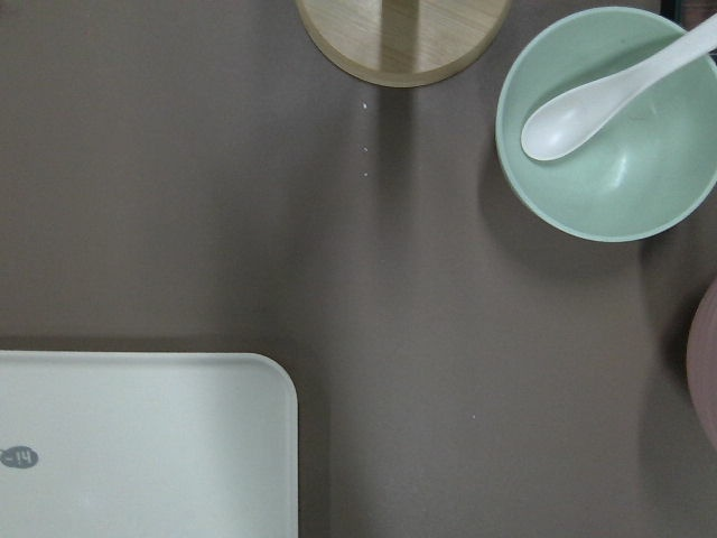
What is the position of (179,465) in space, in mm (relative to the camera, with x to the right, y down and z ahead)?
(-128, 141, 368)

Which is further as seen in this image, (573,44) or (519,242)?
(519,242)

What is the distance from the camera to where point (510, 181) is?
298 millimetres

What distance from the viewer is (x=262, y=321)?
0.364 meters

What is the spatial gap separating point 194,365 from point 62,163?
0.561 feet

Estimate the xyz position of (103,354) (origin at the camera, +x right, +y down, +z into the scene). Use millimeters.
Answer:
(-180, 61, 363)

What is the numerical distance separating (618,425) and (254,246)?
0.924 ft

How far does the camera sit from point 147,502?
0.369 m

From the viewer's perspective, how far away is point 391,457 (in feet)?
1.191

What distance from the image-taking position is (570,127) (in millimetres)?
336

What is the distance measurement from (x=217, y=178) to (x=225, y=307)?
9.0 cm

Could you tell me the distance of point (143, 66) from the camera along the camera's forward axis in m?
0.361

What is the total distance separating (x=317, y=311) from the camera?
14.26 inches

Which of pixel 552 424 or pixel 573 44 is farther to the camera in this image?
pixel 552 424

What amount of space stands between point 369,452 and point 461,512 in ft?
0.252

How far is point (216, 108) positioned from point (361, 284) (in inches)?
6.24

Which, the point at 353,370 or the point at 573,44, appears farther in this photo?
the point at 353,370

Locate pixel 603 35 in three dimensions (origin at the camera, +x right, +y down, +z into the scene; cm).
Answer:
(14.6, -13.9, 31.0)

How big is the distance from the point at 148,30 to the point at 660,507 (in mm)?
487

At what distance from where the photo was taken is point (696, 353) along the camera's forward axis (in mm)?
301

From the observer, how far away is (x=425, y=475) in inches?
14.28
